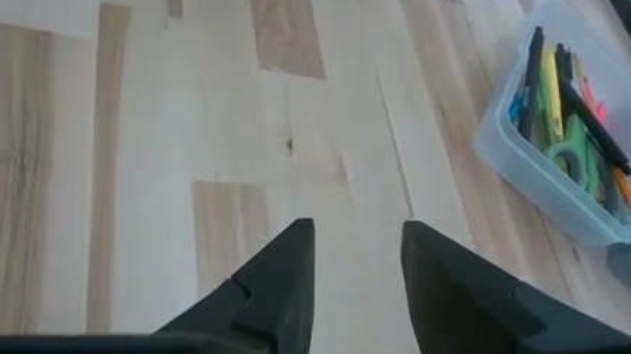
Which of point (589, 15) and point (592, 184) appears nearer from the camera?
point (592, 184)

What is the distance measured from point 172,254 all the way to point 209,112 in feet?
0.258

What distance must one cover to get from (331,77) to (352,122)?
34mm

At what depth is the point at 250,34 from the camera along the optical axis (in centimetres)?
28.6

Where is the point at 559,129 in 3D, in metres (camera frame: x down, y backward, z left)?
(-0.037, -0.373, -0.192)

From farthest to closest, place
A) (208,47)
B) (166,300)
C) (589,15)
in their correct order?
(589,15)
(208,47)
(166,300)

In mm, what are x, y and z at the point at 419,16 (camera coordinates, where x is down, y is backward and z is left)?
(-132, -385, -85)

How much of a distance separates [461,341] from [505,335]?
0.015m

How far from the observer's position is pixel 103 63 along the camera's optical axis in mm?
230

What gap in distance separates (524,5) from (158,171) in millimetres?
436

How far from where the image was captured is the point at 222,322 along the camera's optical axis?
62mm

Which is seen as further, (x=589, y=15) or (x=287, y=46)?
(x=589, y=15)

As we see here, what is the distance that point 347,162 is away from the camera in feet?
0.920

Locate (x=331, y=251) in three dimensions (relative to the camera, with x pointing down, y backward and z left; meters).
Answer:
(0.039, -0.249, -0.008)

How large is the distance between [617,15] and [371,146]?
0.521 m

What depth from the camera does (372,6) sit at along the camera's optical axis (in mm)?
359

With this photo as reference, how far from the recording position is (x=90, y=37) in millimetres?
233

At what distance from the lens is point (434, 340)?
8.7 cm

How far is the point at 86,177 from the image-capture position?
0.204m

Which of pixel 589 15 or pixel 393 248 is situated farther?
pixel 589 15

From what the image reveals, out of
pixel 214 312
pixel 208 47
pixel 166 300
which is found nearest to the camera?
pixel 214 312

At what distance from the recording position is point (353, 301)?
0.798ft

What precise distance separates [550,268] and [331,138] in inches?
7.09
